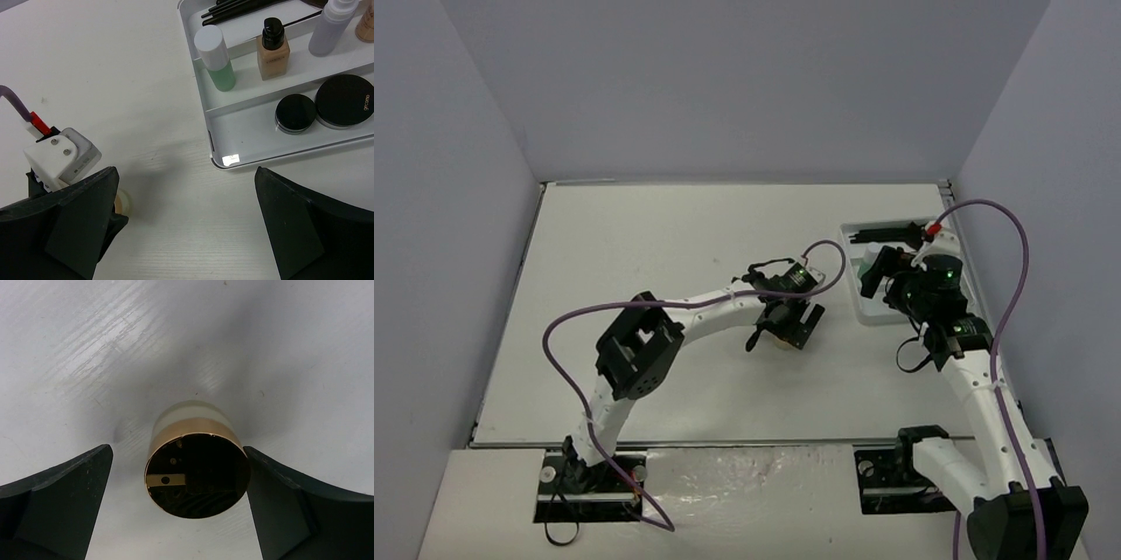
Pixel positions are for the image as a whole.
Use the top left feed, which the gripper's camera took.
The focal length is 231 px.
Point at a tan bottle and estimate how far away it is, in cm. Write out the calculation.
Pixel: (273, 53)
Opposite edges: (257, 49), (289, 47)
Apparent size = sqrt((289 - 257)**2 + (49 - 47)**2) = 32 px
Actual size ~ 3.5 cm
Distance from the camera = focal length * actual size / apparent size = 231 * 3.5 / 32 = 25.3 cm
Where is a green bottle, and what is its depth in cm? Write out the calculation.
Pixel: (217, 61)
Opposite edges: (203, 62), (228, 54)
Apparent size = sqrt((228 - 203)**2 + (62 - 54)**2) = 26 px
Actual size ~ 2.9 cm
Distance from the camera = focal length * actual size / apparent size = 231 * 2.9 / 26 = 25.8 cm
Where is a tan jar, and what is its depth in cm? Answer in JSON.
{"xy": [123, 201], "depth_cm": 36.1}
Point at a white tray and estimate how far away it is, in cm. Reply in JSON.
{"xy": [251, 136], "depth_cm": 31.7}
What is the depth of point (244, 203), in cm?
30.9
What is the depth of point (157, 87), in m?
0.380
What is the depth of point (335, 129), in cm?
28.2
